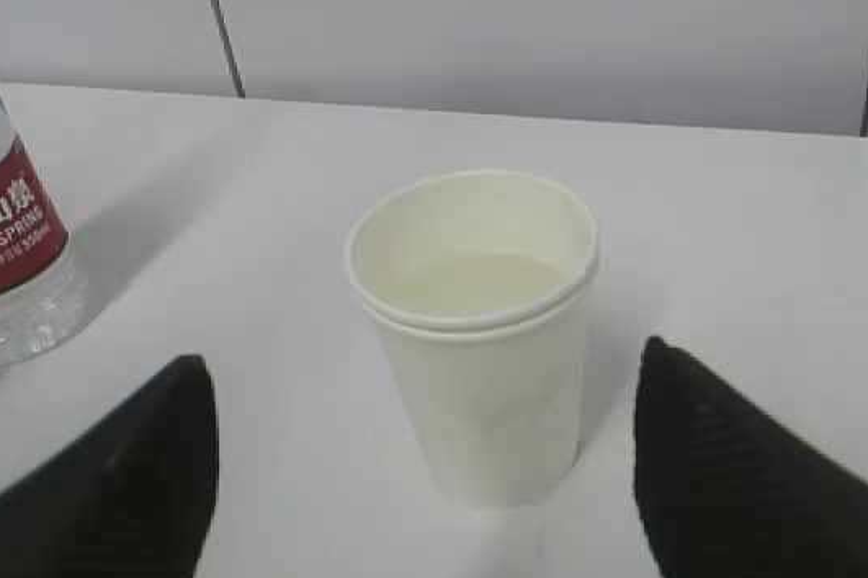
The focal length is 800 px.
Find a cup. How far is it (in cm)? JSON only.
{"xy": [473, 265], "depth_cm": 27.7}
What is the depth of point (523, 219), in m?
0.268
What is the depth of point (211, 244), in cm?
42.9
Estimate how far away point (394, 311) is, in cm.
21.4
